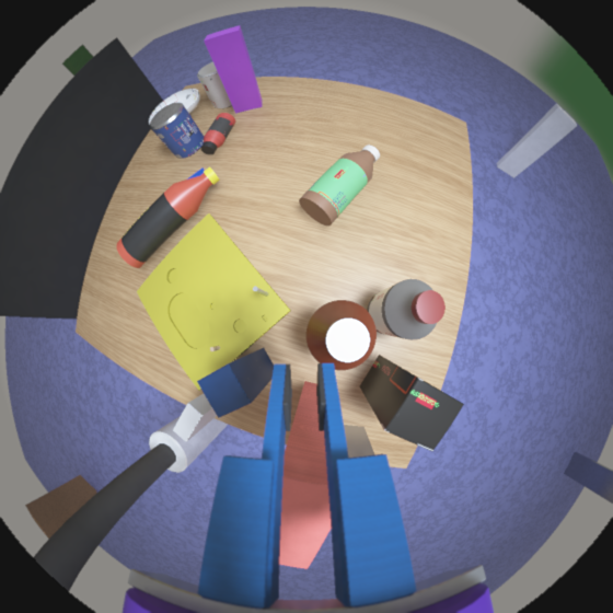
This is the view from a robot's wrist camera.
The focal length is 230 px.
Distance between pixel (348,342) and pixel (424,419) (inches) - 4 in
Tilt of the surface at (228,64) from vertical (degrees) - 0°
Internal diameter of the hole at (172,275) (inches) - 1 in
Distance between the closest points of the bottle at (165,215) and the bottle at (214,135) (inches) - 2 in
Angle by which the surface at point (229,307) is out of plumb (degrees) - 90°
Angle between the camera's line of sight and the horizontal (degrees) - 85°
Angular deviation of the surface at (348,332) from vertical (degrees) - 90°
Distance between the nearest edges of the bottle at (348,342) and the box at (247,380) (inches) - 3 in
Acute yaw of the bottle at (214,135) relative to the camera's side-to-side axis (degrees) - 75°
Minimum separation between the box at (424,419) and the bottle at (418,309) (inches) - 1 in
